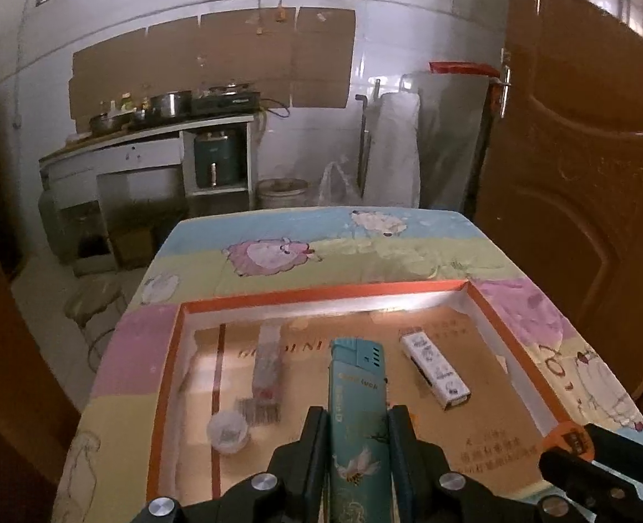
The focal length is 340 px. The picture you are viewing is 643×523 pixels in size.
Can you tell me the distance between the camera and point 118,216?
1.70 meters

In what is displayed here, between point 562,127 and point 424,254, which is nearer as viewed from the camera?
point 424,254

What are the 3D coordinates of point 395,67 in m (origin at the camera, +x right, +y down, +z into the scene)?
(0.414, -1.239, 1.856)

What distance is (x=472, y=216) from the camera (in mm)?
1195

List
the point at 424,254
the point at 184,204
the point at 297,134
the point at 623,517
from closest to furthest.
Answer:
the point at 623,517
the point at 424,254
the point at 184,204
the point at 297,134

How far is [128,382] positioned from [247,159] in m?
1.46

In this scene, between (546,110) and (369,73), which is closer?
(546,110)

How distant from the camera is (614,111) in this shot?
17.93 inches

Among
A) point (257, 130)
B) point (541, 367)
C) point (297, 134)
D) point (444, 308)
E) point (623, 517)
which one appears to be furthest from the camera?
point (297, 134)

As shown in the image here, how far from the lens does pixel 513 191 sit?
0.89m

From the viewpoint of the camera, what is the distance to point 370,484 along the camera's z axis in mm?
92

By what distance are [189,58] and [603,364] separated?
2252 mm

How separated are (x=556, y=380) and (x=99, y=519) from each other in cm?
41.2

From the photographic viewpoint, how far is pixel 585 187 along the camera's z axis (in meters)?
0.58

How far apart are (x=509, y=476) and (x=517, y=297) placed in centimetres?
26.0

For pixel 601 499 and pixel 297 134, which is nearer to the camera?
pixel 601 499

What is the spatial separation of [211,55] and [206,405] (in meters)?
2.08

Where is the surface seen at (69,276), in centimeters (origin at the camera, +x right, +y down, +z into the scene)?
(-157.7, -0.1, 170.7)

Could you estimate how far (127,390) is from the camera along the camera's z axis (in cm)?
25.1

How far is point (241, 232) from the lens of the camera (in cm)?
53.2

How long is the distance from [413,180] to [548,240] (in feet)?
2.57

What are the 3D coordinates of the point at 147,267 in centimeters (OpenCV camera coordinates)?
(-97.5, -0.7, 174.5)

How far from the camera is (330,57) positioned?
1.79m
